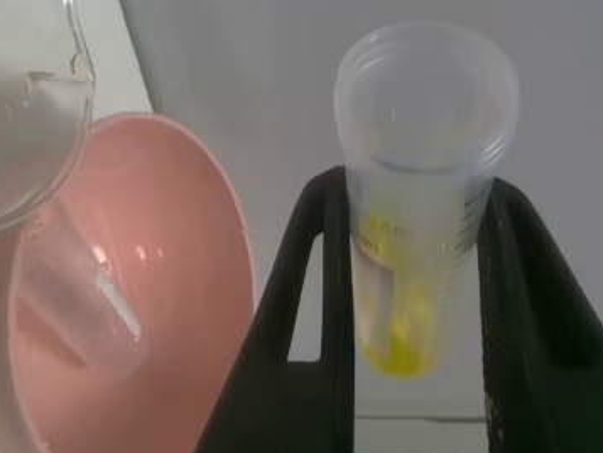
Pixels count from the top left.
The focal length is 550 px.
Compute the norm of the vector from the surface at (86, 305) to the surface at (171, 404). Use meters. Straight line: 0.060 m.
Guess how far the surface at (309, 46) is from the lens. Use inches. Roughly 11.8 in.
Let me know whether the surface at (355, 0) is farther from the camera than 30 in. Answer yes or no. No.
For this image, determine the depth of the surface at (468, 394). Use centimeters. Somewhere near 37.1 cm.
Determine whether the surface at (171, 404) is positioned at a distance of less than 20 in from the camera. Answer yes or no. Yes.
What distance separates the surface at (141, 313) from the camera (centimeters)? About 27.6 cm.
